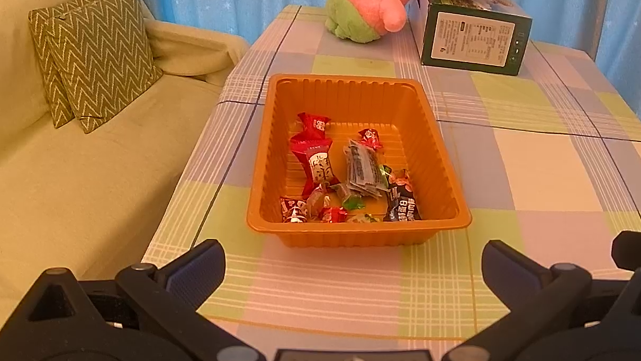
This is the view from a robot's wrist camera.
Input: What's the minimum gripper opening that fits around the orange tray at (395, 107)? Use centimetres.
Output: ~21.1 centimetres
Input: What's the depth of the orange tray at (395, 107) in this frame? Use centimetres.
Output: ~56.7 centimetres
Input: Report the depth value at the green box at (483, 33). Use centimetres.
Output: ~68.6 centimetres
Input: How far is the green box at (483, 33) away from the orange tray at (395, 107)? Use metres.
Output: ~0.265 metres
